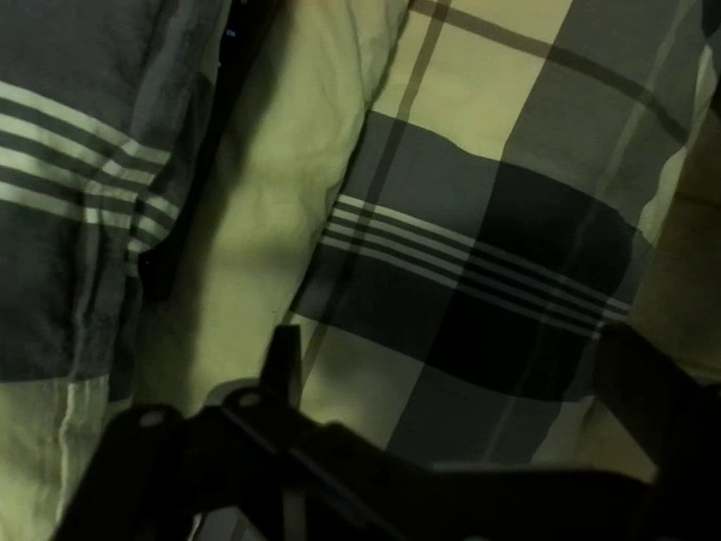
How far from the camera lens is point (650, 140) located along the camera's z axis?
40.2 cm

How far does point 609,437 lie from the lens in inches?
41.10

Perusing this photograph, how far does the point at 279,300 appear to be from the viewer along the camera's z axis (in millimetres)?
352

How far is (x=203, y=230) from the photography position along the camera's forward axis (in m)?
0.329

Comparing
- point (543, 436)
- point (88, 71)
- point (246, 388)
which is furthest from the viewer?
point (543, 436)

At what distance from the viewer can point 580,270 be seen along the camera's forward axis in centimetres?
40.7

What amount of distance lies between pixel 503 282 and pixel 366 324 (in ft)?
0.338

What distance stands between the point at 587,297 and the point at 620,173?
9.5 cm

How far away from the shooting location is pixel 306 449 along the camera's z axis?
92mm

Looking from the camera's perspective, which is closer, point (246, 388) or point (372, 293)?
point (246, 388)

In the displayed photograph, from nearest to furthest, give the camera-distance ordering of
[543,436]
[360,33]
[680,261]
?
[360,33] < [543,436] < [680,261]

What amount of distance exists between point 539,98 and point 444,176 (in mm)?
81

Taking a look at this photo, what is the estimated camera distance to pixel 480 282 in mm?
395

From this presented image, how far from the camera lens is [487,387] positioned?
417mm

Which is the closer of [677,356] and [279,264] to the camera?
[279,264]

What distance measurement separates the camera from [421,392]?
416 millimetres

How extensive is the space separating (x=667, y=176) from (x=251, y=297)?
33.2 centimetres

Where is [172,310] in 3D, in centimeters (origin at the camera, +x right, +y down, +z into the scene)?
(-11.8, 2.5, 34.1)

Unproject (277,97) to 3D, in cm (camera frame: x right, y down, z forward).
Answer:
(-4.8, -10.0, 31.7)

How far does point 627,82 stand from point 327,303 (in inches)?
10.11

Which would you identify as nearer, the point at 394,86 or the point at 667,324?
the point at 394,86

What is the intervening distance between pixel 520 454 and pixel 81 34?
0.406 m

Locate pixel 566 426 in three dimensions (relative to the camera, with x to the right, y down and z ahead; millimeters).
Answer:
(170, 129, 459)
